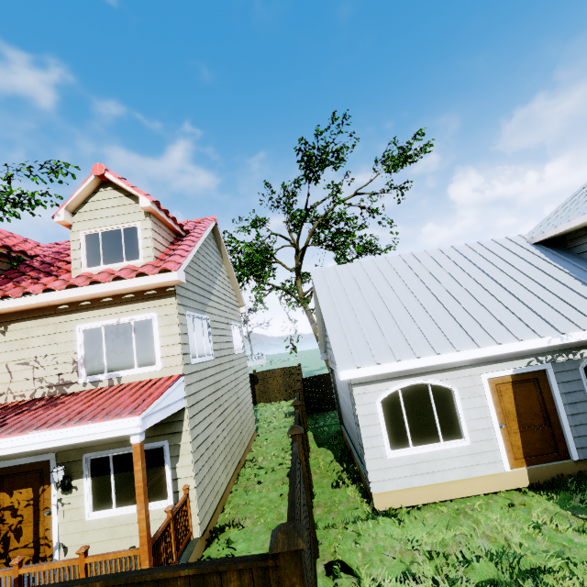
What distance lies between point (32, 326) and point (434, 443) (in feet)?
33.6

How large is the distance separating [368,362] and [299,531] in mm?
4449

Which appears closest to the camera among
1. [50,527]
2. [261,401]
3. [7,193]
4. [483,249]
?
[50,527]

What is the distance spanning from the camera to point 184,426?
22.4 feet

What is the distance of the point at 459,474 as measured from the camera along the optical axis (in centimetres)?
687

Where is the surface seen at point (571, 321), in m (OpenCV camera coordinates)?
(6.71, 0.67, 7.07)

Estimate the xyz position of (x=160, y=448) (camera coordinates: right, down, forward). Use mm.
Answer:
(-3098, 3608, 6812)

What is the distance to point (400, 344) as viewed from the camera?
7258 millimetres

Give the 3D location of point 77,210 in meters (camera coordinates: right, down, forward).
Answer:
(-5.67, -2.18, 7.70)

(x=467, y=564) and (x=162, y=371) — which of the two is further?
(x=162, y=371)

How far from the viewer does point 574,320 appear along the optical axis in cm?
706

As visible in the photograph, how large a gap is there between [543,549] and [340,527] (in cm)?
364

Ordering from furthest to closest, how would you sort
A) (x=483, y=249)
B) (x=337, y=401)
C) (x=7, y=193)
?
(x=337, y=401) → (x=483, y=249) → (x=7, y=193)

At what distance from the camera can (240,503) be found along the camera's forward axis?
825cm

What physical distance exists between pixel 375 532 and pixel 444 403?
10.6 ft

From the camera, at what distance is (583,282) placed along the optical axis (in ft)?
26.8

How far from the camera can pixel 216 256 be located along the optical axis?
39.8 feet

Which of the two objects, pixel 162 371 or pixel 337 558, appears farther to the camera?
pixel 162 371

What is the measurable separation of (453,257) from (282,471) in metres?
9.37

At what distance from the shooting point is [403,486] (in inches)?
270

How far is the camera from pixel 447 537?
5.86m

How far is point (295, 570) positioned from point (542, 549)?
17.3 feet

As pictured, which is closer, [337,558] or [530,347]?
[337,558]
